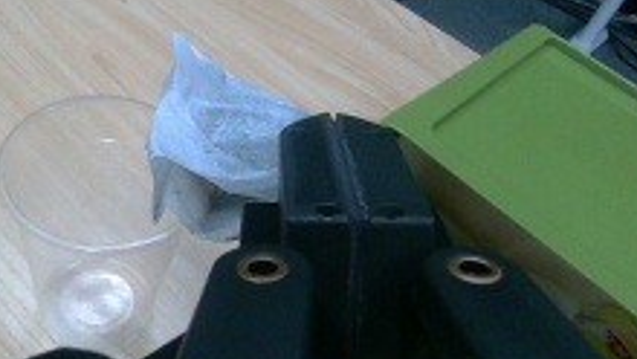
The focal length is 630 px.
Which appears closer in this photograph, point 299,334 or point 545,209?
point 299,334

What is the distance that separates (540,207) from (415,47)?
12.07 inches

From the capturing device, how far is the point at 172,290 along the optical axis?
29.2 cm

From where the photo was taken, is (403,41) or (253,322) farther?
(403,41)

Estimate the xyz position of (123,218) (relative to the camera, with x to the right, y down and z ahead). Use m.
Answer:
(-0.083, 0.016, 0.260)

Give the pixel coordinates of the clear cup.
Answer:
[85,215]

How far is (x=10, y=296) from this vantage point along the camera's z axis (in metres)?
0.265

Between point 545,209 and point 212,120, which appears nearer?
point 212,120

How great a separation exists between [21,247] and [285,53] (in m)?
0.228

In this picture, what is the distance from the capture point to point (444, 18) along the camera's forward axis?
68.88 inches

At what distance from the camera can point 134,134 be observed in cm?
24.1

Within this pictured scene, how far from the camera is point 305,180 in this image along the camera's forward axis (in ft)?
0.308

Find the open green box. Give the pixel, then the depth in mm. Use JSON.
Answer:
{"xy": [623, 189], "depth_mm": 229}

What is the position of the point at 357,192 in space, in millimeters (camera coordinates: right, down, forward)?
(5, 2, 90)

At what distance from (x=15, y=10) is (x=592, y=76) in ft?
1.112

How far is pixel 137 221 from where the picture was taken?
0.855 ft

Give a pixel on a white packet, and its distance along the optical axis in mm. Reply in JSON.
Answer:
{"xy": [215, 131], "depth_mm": 151}

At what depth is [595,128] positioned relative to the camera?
250mm

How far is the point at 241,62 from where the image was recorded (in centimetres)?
41.8

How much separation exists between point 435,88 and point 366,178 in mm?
142
